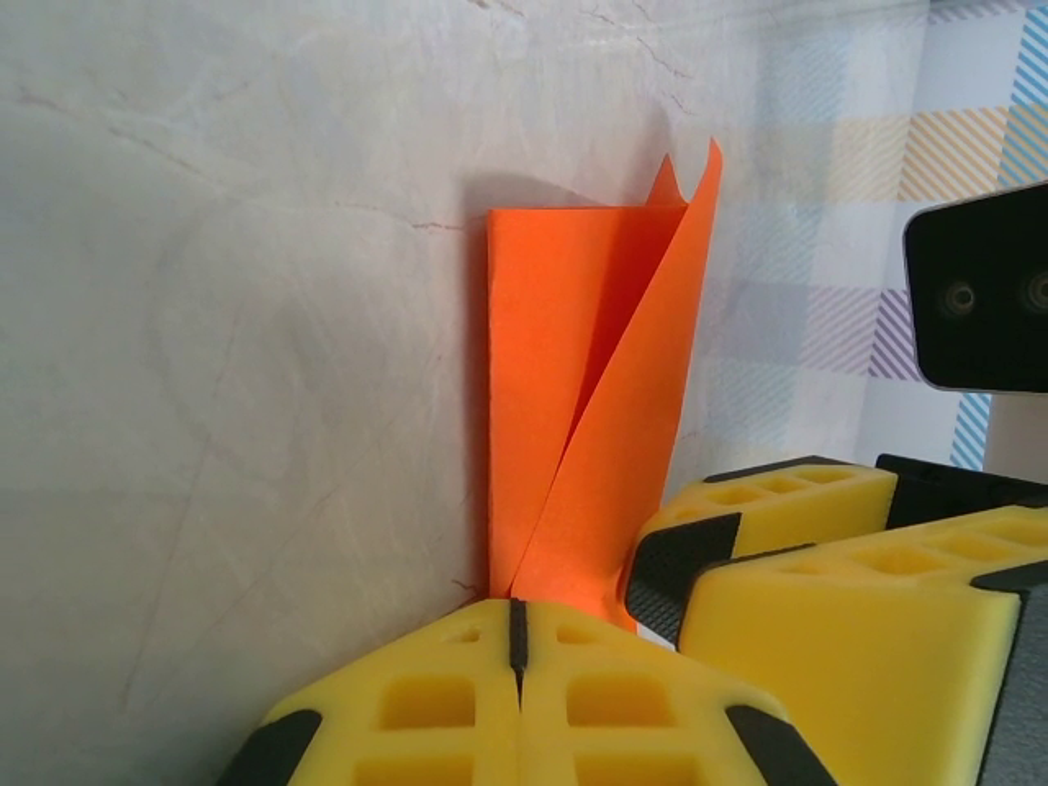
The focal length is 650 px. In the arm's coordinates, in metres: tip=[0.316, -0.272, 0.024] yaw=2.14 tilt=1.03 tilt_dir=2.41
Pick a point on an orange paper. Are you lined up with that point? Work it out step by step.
Orange paper: at (595, 293)
Spot straight below the gripper: (475, 622)
Error right in the picture ≈ 0.026 m
Error up in the picture ≈ 0.048 m
Picture right, in the arm's axes = (cos(yaw), sin(yaw)) = (cos(2.14), sin(2.14)) = (-0.539, 0.842)
Picture up, in the arm's axes = (-sin(yaw), cos(yaw)) = (-0.842, -0.539)
Move = error right × picture right + error up × picture up = 0.026 × (-0.539, 0.842) + 0.048 × (-0.842, -0.539) = (-0.054, -0.004) m
Goal = tip + move = (0.316, -0.272) + (-0.054, -0.004) = (0.262, -0.276) m
Distance to move = √((-0.054)² + (-0.004)²) = 0.054 m
Lined up (within 0.02 m)? 0.054 ≥ 0.02, so no
